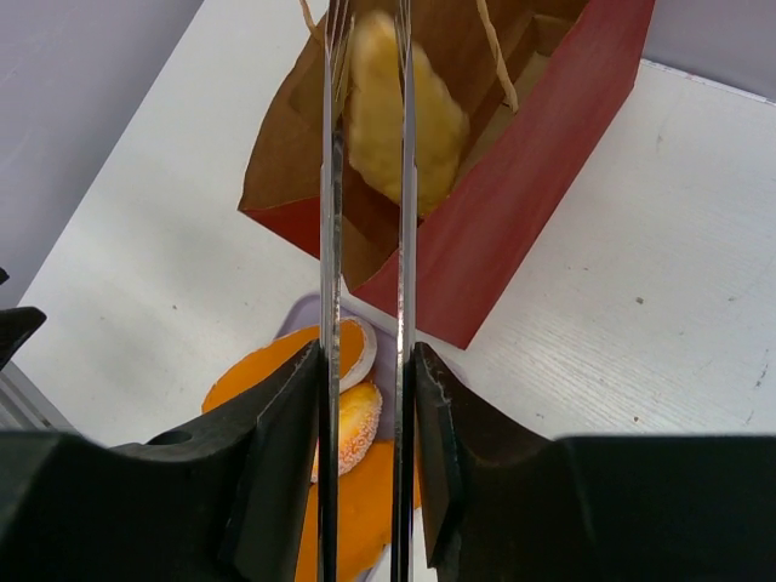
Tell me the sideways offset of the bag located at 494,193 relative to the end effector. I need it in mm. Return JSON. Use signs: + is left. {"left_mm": -71}
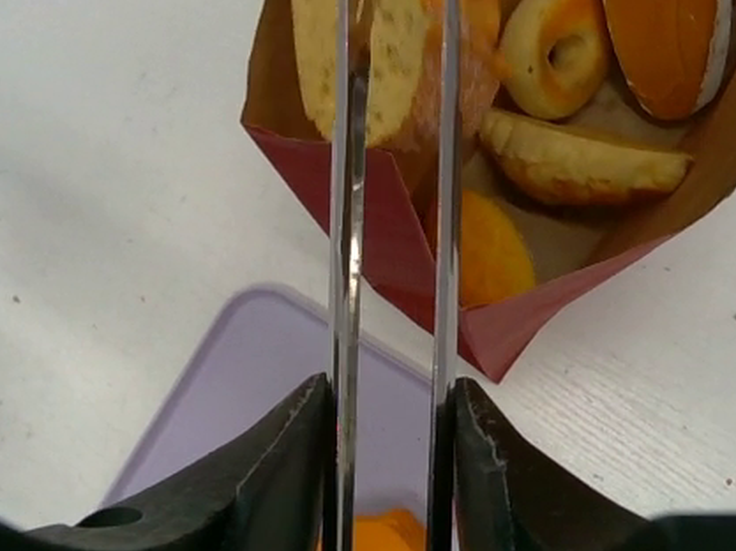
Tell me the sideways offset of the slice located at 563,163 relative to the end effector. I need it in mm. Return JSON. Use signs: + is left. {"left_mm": -91}
